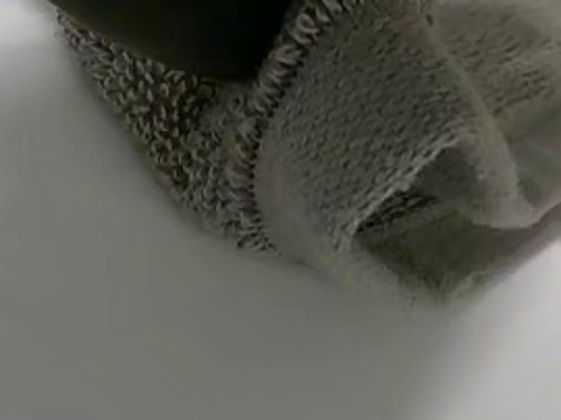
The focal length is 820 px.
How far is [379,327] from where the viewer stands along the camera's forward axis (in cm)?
27.0

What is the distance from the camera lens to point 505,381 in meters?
0.28

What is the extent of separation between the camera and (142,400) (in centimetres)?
23.4

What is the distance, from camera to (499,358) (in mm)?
279
